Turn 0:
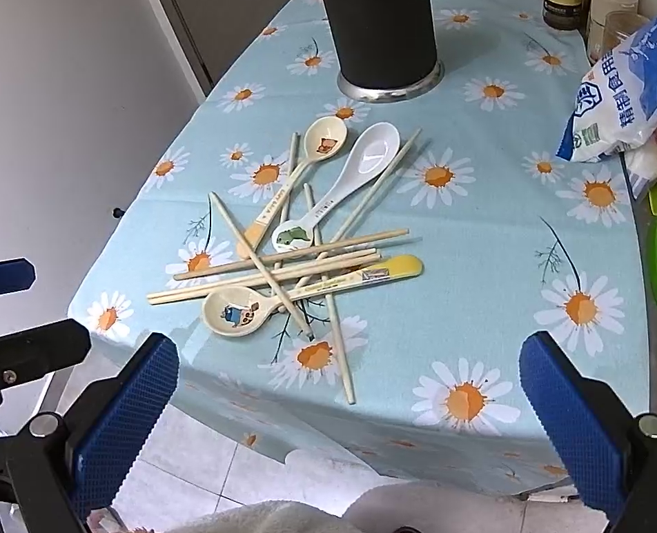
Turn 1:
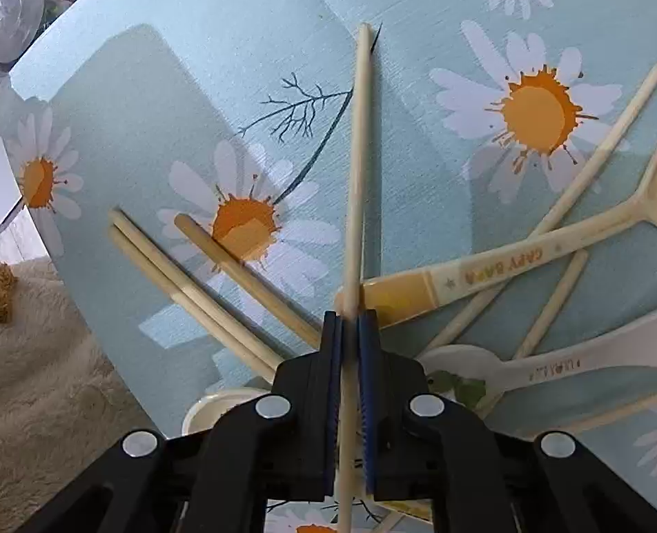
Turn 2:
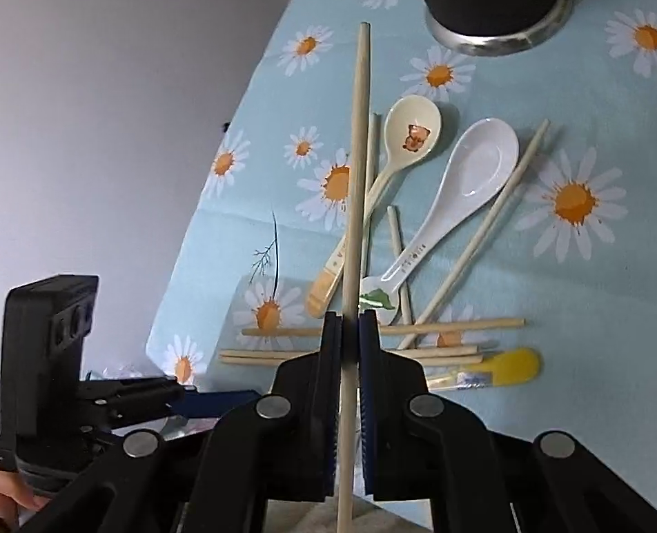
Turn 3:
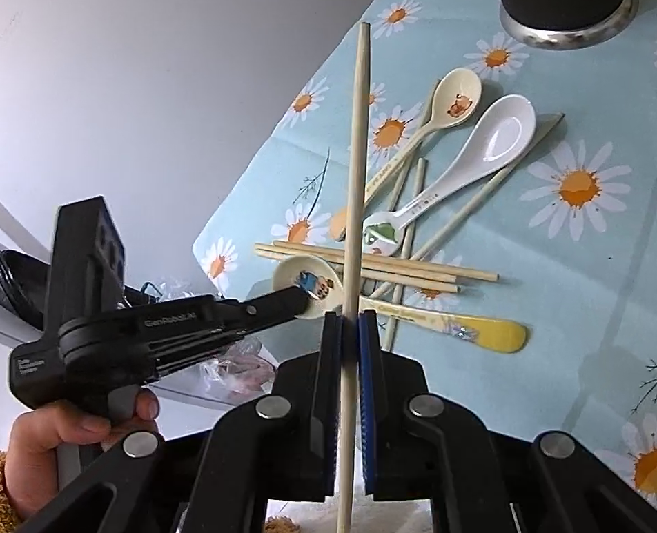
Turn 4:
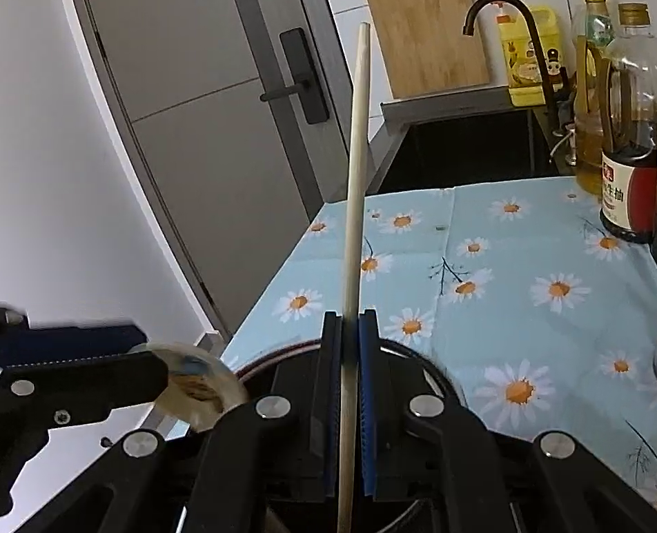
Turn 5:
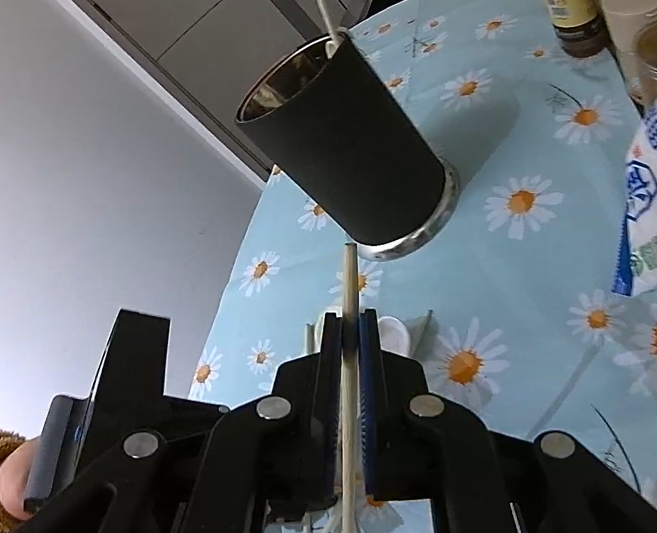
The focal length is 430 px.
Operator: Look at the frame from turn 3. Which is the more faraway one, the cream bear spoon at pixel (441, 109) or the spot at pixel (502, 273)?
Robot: Between the cream bear spoon at pixel (441, 109) and the spot at pixel (502, 273), the greater distance from the camera belongs to the cream bear spoon at pixel (441, 109).
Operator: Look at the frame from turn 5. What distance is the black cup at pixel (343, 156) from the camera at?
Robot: The camera is separated from the black cup at pixel (343, 156) by 0.286 m.
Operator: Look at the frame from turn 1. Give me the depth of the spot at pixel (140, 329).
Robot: The range from the camera to the spot at pixel (140, 329) is 0.150 m.
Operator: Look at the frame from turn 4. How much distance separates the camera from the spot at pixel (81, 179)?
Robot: The estimated depth of the spot at pixel (81, 179) from the camera is 1.318 m.
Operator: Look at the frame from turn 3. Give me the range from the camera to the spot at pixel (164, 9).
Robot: The spot at pixel (164, 9) appears at a camera distance of 1.116 m.
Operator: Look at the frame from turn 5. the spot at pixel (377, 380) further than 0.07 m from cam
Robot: yes
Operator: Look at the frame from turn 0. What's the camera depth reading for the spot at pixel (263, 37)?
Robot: From where the picture was taken, the spot at pixel (263, 37) is about 0.567 m away.
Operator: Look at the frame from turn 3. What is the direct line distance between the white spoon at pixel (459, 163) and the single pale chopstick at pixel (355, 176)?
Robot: Taking depth into account, the white spoon at pixel (459, 163) and the single pale chopstick at pixel (355, 176) are 0.146 m apart.
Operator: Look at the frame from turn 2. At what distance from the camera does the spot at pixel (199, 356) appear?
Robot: The camera depth at the spot at pixel (199, 356) is 0.322 m.
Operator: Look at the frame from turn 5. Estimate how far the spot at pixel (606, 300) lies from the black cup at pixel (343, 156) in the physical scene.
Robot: A string stretched from the black cup at pixel (343, 156) to the spot at pixel (606, 300) would measure 0.199 m.
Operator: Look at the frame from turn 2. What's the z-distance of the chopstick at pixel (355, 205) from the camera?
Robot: The distance from the camera to the chopstick at pixel (355, 205) is 0.131 m.
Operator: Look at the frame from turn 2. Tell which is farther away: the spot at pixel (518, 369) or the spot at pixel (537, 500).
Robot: Of the spot at pixel (518, 369) and the spot at pixel (537, 500), the camera is farther from the spot at pixel (518, 369).
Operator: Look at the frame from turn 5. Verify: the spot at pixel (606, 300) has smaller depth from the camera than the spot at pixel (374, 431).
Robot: no
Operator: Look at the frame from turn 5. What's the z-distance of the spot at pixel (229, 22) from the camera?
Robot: From where the picture was taken, the spot at pixel (229, 22) is about 1.300 m away.
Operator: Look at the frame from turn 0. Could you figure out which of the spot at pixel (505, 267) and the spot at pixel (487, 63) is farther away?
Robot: Of the two, the spot at pixel (505, 267) and the spot at pixel (487, 63), the farther is the spot at pixel (487, 63).
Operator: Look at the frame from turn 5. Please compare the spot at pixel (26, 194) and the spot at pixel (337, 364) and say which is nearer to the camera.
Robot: Of the spot at pixel (337, 364) and the spot at pixel (26, 194), the one nearer the lens is the spot at pixel (337, 364).
